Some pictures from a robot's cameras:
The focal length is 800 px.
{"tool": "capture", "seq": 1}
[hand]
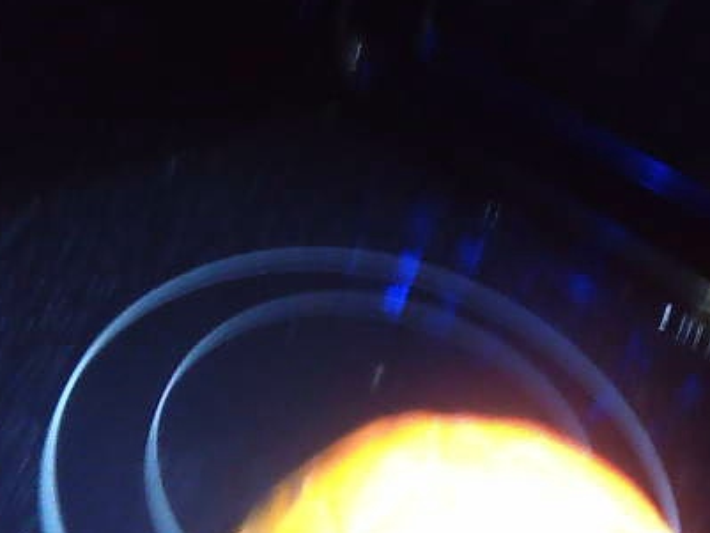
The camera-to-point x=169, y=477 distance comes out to 17.4 cm.
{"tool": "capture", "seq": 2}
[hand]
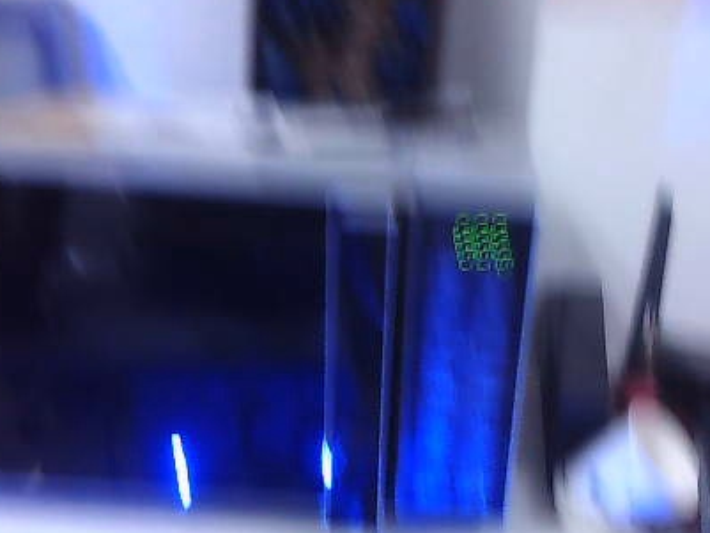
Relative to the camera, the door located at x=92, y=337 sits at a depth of 54.5 cm.
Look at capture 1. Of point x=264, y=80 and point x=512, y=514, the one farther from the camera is point x=264, y=80.
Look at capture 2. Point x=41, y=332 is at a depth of 55.1 cm.
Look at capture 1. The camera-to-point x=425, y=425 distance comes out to 12.2 cm.
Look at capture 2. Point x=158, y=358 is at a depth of 54.0 cm.
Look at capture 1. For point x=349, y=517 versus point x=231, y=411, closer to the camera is point x=349, y=517.
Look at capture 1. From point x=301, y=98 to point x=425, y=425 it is 21.7 cm.
